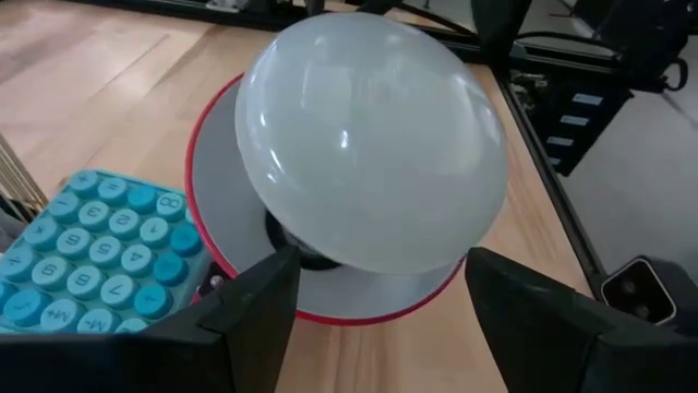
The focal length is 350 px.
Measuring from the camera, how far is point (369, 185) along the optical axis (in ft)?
0.367

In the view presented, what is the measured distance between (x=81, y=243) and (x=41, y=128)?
0.199 m

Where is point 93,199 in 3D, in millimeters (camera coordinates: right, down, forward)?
(-168, 0, 227)

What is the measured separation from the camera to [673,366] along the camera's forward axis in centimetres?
4.5

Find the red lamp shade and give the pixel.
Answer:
[360,300]

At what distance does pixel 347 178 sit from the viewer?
4.37 inches

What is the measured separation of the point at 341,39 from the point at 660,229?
1.926 metres

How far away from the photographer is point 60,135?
323 mm

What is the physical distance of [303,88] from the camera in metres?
0.116

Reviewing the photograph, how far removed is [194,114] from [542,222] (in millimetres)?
363

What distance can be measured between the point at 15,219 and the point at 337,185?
0.237 metres

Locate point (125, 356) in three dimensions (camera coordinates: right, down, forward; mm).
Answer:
(-22, 15, 35)

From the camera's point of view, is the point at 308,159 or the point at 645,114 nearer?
the point at 308,159

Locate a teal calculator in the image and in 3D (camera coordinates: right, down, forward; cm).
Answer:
(94,257), at (-15.1, 3.3, 20.4)

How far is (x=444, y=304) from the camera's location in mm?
252

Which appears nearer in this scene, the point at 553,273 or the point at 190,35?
the point at 553,273

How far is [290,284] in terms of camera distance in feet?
0.303

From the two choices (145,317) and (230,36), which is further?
(230,36)

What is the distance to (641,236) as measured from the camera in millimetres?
1460
